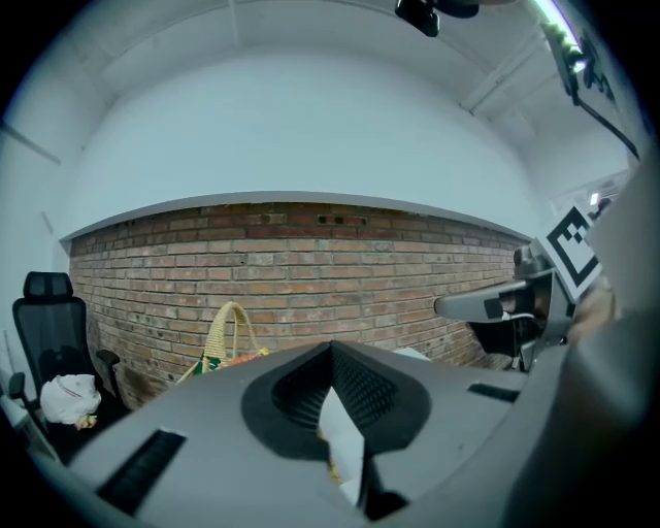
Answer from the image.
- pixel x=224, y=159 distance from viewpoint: 478 millimetres
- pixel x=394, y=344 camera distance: 684 millimetres
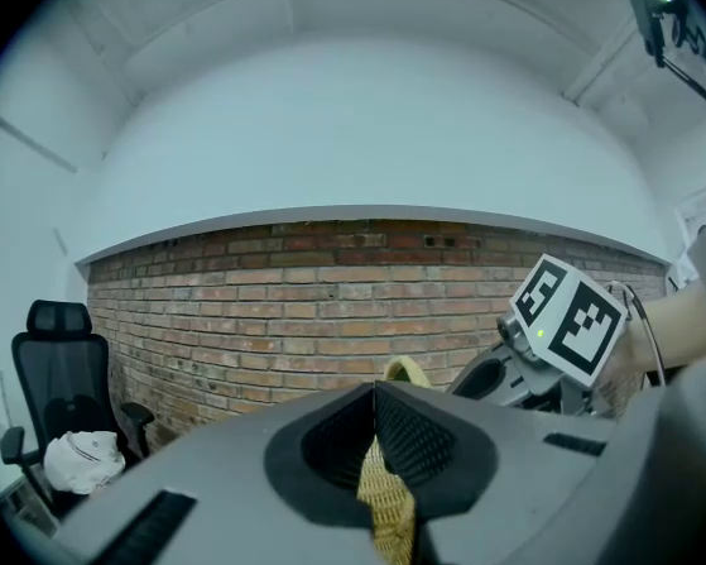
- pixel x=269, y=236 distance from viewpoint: 667 millimetres
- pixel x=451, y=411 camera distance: 59 millimetres
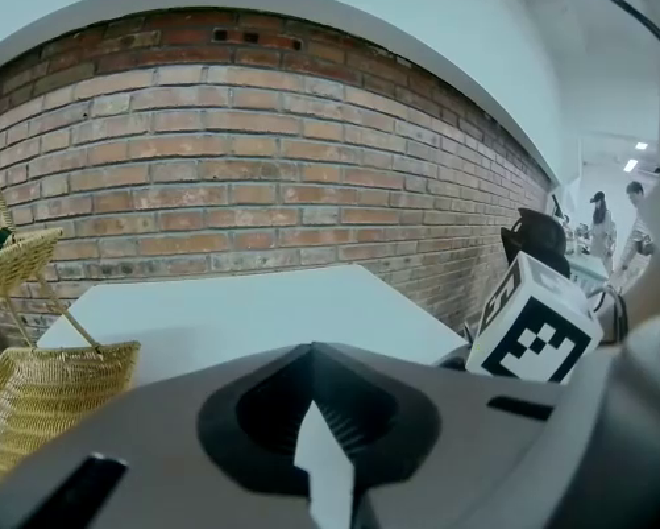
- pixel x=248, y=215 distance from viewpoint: 464 millimetres
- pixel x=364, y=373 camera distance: 77 millimetres
